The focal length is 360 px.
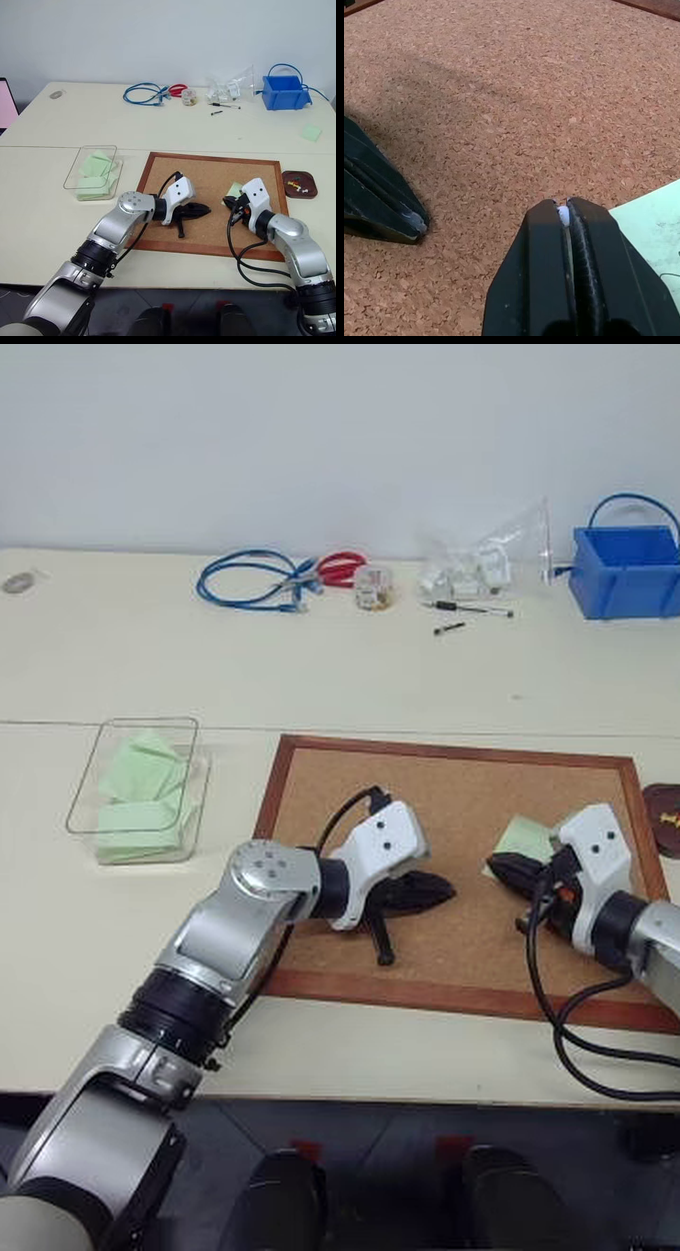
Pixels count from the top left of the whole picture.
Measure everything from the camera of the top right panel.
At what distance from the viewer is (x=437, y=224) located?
0.396 ft

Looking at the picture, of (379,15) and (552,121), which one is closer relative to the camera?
(552,121)

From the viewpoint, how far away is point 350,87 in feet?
0.601

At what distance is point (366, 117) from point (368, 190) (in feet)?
0.221

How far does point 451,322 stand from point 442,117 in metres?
0.089

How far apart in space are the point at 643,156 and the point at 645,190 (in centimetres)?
1.6

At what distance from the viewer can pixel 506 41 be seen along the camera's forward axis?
19.5 cm

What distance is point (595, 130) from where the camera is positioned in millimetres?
142

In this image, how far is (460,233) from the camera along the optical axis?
117mm

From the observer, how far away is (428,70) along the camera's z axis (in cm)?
18.5

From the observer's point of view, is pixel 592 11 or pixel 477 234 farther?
pixel 592 11

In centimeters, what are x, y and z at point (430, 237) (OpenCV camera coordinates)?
(-2.6, 2.3, 11.8)

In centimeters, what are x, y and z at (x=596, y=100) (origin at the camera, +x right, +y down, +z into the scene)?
(3.6, -2.9, 15.4)

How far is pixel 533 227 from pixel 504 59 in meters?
0.125

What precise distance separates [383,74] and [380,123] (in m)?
0.039

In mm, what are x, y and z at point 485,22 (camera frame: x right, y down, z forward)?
(-15, -84, 212)

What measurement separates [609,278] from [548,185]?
64 millimetres

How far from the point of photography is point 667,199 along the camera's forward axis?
116 mm

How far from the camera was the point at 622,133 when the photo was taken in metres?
0.139

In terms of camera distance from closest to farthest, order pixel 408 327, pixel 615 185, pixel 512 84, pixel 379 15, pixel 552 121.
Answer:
1. pixel 408 327
2. pixel 615 185
3. pixel 552 121
4. pixel 512 84
5. pixel 379 15

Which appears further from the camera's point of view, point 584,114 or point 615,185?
point 584,114

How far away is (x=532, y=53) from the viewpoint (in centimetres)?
18.4

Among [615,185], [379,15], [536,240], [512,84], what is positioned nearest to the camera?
[536,240]
